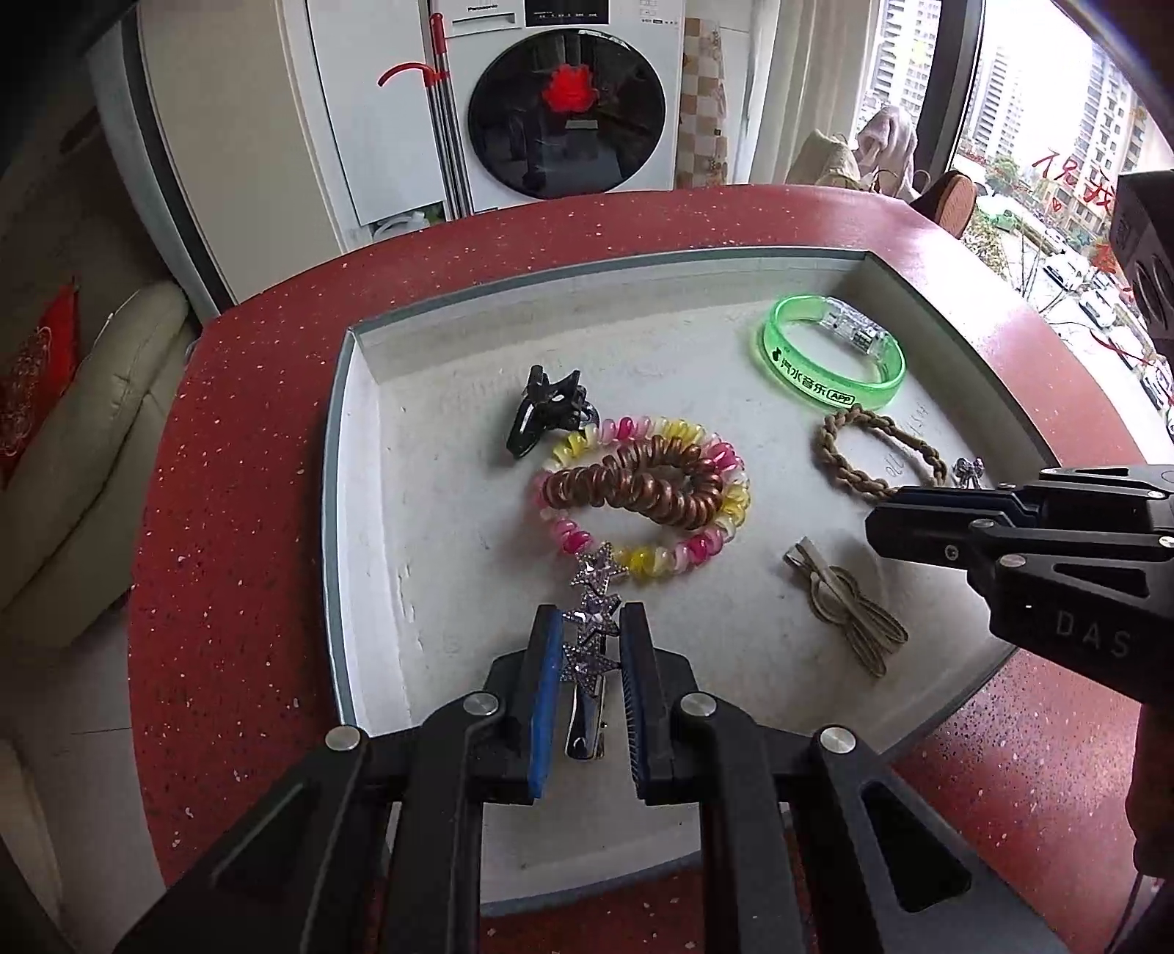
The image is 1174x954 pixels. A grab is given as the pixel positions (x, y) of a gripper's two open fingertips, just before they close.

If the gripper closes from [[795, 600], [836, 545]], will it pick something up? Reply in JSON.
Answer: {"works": true}

